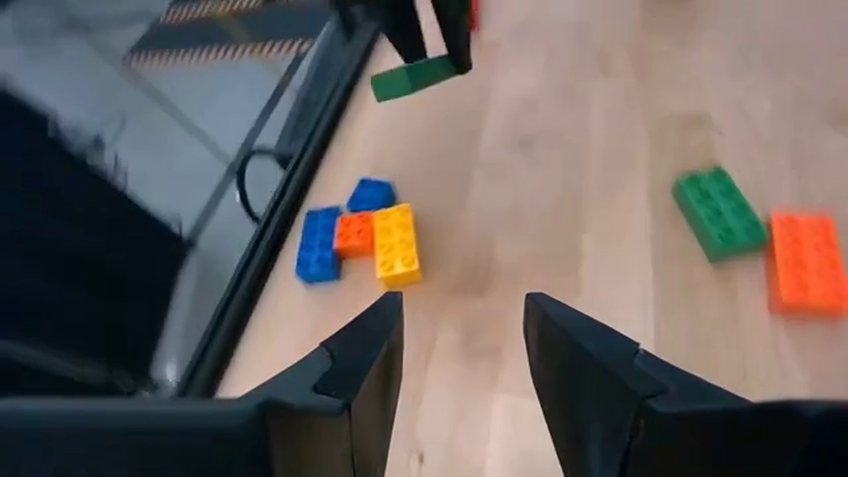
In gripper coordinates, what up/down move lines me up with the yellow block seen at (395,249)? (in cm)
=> 6 down
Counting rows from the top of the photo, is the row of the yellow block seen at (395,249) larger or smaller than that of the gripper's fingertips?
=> smaller
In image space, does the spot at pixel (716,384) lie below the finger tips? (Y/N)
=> Y
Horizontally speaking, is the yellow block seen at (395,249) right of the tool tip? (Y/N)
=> N
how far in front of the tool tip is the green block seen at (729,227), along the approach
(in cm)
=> 16
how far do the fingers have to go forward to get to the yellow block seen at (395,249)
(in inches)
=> 8
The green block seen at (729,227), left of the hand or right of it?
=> right
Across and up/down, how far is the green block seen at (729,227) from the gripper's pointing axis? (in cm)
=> 18 right; 3 down
